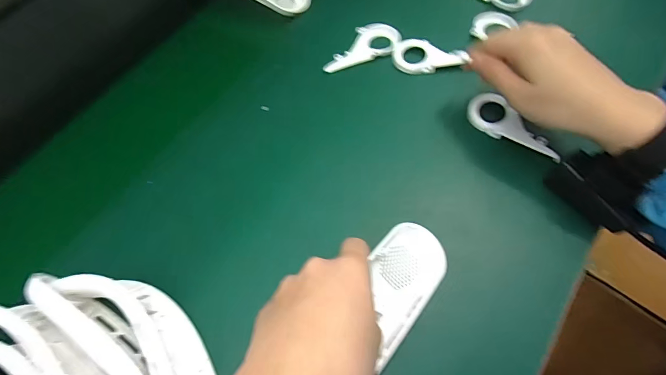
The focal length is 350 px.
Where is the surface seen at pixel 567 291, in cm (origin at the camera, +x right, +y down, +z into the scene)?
(18.8, 8.3, 28.2)

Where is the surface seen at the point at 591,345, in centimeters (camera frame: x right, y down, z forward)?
(36.6, 22.3, 49.8)

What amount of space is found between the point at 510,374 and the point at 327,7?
17.38 inches

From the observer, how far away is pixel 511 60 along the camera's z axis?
0.947 ft

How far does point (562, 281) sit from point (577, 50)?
0.590ft

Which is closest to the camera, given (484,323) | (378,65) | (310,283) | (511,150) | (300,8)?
(310,283)

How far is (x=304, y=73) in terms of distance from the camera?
1.313ft

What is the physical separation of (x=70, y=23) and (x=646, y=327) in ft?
5.489

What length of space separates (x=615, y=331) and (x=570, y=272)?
0.955ft

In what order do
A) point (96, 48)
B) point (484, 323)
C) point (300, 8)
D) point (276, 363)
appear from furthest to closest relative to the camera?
point (96, 48)
point (300, 8)
point (484, 323)
point (276, 363)

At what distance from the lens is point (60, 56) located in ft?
4.184

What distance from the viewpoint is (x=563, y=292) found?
282 millimetres

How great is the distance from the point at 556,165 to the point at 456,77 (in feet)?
0.448

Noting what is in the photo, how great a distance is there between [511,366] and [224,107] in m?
0.365

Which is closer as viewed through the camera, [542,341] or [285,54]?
[542,341]

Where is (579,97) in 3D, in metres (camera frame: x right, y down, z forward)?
(0.181, -0.066, 0.259)

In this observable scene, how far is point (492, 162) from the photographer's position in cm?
34.8

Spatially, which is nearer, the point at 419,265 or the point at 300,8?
the point at 419,265

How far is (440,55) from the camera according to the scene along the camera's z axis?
0.385 meters

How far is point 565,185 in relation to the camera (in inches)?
12.15

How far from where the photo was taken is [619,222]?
280 mm

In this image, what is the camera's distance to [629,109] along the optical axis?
0.817ft

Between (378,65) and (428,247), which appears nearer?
(428,247)
